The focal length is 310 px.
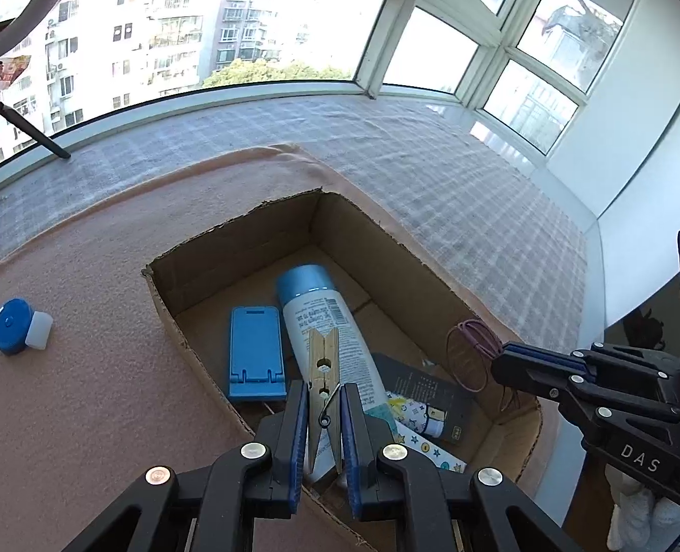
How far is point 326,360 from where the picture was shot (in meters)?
0.130

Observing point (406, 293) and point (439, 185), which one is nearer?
point (406, 293)

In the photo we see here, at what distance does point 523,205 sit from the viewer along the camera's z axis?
0.610m

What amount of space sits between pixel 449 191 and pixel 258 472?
0.516m

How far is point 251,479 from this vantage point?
65 mm

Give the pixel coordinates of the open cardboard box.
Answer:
(179, 317)

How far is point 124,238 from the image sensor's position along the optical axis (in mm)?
247

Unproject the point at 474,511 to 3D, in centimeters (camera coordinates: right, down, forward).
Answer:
(3.5, 5.7, 5.7)

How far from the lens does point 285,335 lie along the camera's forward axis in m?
0.231

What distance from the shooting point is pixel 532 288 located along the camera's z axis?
405 millimetres

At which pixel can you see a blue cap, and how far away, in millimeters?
(306, 281), 228 millimeters

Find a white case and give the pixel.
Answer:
(39, 331)

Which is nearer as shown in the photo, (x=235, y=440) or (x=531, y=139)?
(x=235, y=440)

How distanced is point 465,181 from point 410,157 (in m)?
0.118

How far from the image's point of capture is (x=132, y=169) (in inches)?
12.47

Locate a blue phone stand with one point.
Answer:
(255, 349)

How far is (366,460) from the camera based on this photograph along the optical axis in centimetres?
7.3

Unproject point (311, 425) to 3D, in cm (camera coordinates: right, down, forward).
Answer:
(-1.1, 5.8, 11.1)

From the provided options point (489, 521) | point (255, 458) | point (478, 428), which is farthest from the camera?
point (478, 428)

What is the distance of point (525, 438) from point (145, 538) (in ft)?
0.777

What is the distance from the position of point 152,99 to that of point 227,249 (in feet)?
1.351

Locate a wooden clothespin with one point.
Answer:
[322, 363]
